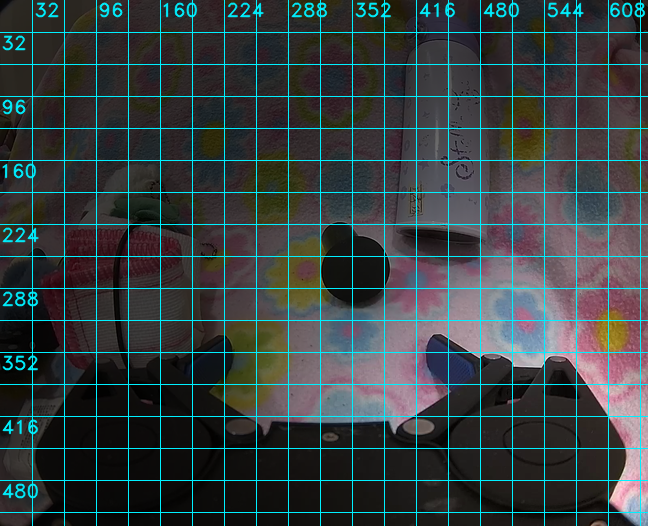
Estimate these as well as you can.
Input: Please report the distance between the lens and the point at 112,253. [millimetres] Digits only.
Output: 113
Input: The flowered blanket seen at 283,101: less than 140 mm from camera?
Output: No.
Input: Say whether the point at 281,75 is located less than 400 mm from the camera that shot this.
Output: Yes.
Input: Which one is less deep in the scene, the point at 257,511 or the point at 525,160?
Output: point at 257,511
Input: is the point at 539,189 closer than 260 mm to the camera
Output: Yes.
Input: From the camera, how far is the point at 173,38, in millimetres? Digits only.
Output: 183
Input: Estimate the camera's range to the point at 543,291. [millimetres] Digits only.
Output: 152
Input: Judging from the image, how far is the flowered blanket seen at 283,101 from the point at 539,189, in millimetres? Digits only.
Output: 197
